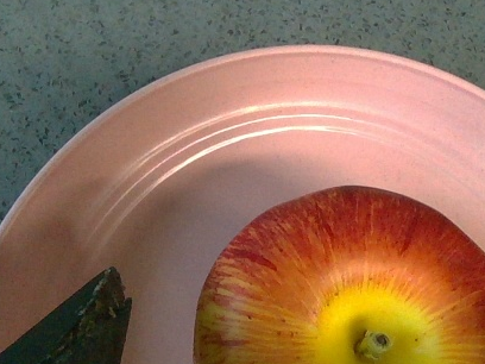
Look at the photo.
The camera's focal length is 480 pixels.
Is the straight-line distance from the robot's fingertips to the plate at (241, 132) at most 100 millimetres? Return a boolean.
true
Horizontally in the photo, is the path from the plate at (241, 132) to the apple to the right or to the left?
right
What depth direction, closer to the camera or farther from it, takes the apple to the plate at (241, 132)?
farther
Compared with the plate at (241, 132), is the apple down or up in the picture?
down
